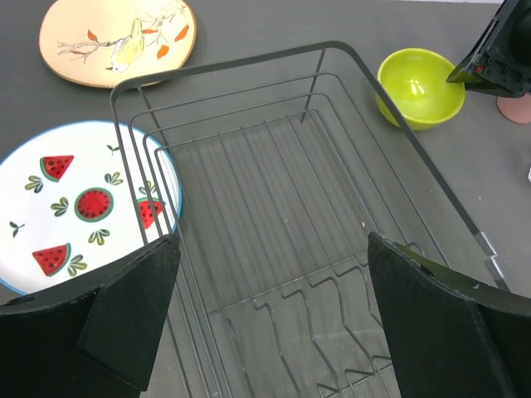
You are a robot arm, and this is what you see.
The bowl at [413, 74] lies ahead of the gripper tips, along the gripper axis, by 33.2 centimetres.
To reach the bowl, the hand has to go right.
In the left-right direction, the dish rack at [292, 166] is displaced from the claw by 2.5 centimetres right.
In the pointing direction, the distance still to close between the jaws and the dish rack is 21.4 centimetres.
